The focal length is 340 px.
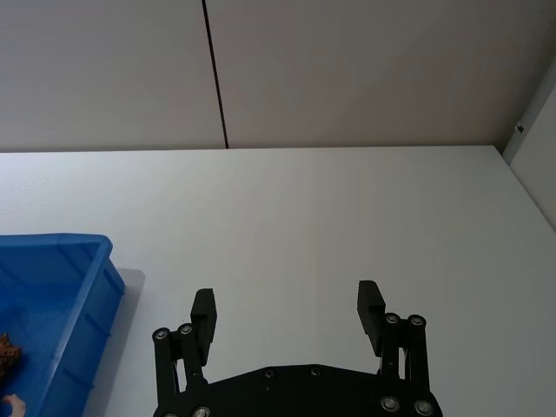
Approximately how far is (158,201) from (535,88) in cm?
54.0

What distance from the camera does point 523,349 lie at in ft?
1.044

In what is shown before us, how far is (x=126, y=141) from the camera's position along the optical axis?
1.822 feet

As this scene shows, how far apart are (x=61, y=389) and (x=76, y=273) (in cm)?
13.5

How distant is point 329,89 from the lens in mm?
480

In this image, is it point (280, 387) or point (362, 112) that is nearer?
point (280, 387)

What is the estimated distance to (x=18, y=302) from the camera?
0.364m

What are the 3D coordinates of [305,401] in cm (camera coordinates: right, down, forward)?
(0.9, 6.1, 10.7)

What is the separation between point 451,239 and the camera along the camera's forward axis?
41.1cm

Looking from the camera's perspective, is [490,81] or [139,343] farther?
[490,81]

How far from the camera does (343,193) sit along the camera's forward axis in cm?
47.0

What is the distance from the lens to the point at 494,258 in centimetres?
39.0

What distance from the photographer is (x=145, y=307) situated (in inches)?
14.20

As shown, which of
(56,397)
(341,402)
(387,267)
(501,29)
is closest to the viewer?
(341,402)

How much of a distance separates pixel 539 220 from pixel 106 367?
52.1 cm

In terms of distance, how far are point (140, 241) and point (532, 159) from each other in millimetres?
524

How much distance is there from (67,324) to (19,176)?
1.171ft

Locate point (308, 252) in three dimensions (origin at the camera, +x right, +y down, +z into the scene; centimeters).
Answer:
(3.8, 5.1, 40.4)

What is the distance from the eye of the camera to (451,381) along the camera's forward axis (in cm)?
30.1

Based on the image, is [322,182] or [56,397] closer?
[56,397]

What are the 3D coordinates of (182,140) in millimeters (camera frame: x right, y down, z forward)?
(-151, -111, 551)

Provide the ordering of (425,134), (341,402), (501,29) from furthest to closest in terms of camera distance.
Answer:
(425,134) → (501,29) → (341,402)

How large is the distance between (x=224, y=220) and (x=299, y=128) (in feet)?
0.634
